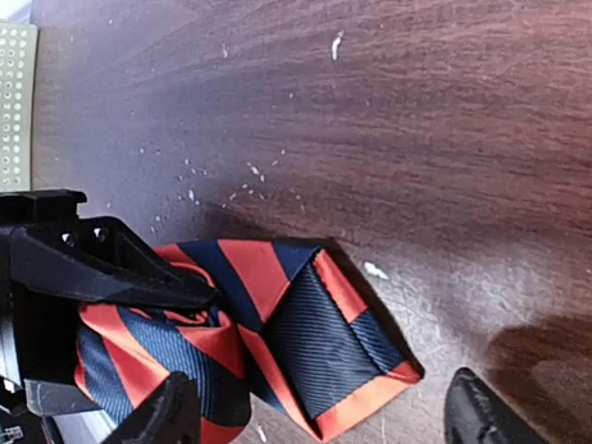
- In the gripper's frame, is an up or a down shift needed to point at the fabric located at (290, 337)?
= down
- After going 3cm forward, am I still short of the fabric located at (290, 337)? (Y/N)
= Y.
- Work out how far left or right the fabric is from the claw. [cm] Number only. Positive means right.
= -0.9
